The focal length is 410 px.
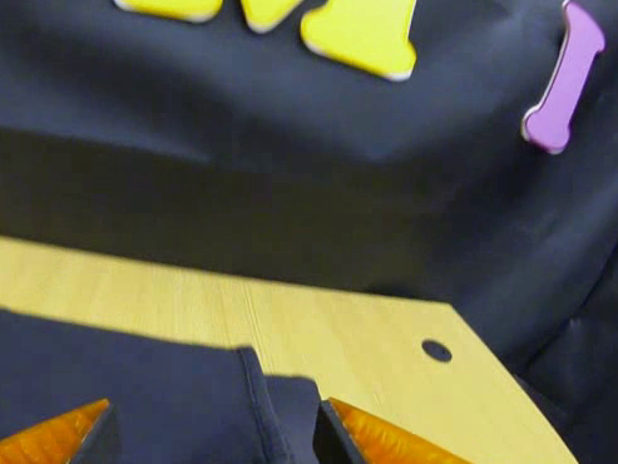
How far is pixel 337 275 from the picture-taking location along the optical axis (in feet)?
1.914

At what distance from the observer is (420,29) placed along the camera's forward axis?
0.417 meters

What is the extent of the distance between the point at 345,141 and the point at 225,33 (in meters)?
0.193

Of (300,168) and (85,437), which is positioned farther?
(300,168)

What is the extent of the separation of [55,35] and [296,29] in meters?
0.254

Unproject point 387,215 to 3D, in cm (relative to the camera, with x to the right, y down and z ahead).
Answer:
(10.9, -2.7, 54.1)

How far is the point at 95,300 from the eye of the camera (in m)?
0.396

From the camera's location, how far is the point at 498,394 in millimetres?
493

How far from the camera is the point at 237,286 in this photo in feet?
1.729

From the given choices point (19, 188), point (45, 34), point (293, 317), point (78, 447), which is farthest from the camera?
point (293, 317)

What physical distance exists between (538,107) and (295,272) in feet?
1.553

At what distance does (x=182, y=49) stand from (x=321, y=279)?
0.393 meters

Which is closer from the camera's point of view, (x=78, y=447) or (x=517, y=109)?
(x=78, y=447)

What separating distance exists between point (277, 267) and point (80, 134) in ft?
1.048

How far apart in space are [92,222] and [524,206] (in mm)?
666

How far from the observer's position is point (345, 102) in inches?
17.16

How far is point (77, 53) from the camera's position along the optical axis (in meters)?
0.324

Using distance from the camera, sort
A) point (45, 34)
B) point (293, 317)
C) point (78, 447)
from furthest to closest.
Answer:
point (293, 317)
point (45, 34)
point (78, 447)

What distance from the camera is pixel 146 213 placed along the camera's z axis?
1.448 feet

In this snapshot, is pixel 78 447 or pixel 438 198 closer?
pixel 78 447

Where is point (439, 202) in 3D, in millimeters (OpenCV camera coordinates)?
(189, -49, 557)

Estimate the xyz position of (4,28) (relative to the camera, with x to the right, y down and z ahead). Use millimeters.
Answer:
(-302, -257, 279)

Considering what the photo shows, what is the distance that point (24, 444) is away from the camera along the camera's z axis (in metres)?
0.082
